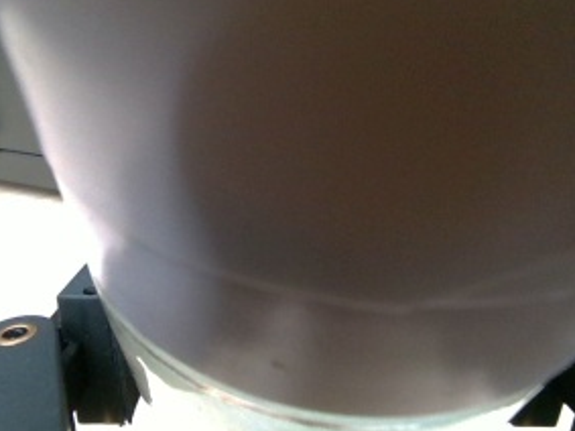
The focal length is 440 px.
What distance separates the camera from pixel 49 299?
178mm

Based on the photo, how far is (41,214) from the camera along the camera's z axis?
21.8cm

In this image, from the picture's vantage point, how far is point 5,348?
6.6 centimetres

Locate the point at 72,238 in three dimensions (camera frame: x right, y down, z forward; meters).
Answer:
(-0.104, 0.011, 0.206)

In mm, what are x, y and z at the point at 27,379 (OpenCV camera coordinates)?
(-38, 24, 61)

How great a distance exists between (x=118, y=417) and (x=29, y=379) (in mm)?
24

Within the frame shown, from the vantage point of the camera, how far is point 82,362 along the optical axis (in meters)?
0.08

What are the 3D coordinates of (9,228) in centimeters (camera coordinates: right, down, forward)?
(-13.8, 0.6, 20.9)

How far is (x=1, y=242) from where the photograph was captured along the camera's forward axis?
202mm

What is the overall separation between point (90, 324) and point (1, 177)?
193 mm

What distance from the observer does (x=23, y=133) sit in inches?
7.96

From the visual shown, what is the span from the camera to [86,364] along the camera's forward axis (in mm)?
77

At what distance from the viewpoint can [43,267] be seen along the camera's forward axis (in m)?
0.19

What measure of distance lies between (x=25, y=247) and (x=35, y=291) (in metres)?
0.03

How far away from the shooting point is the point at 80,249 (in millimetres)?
202
